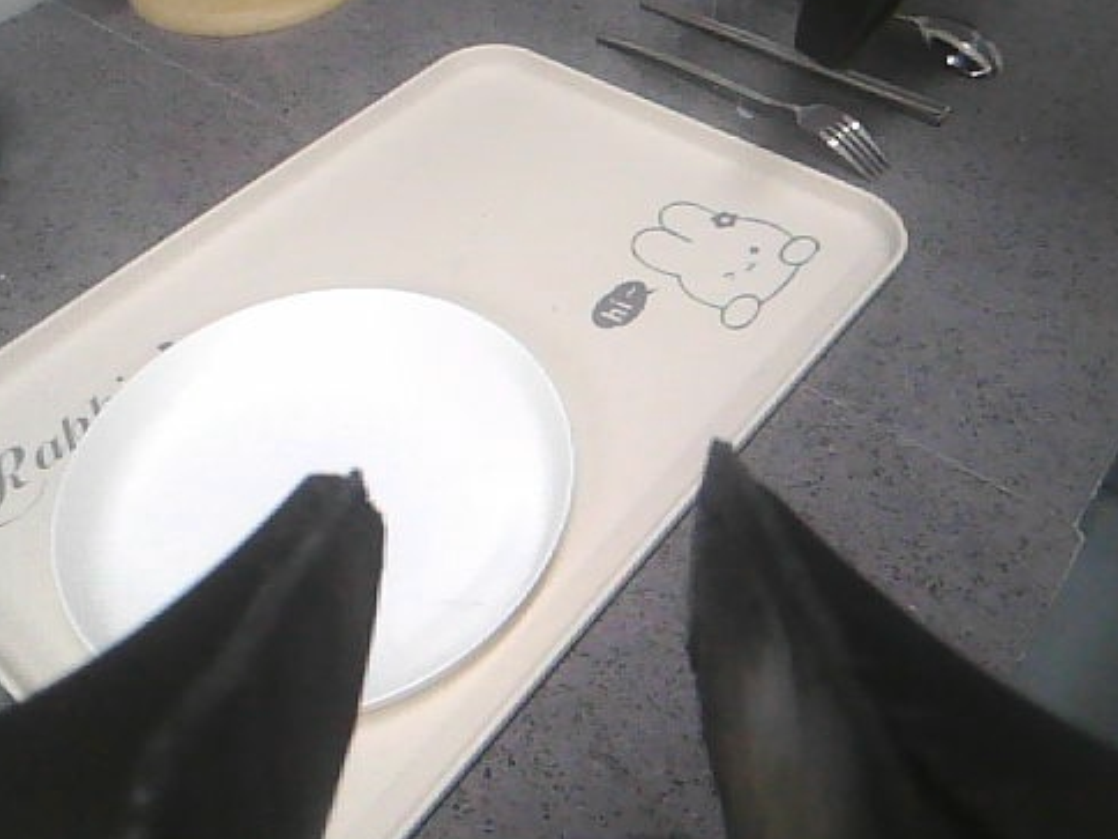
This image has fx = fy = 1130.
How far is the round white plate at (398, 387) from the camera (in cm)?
41.9
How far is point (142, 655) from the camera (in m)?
0.080
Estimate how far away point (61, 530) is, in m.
0.393
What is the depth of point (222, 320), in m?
0.458
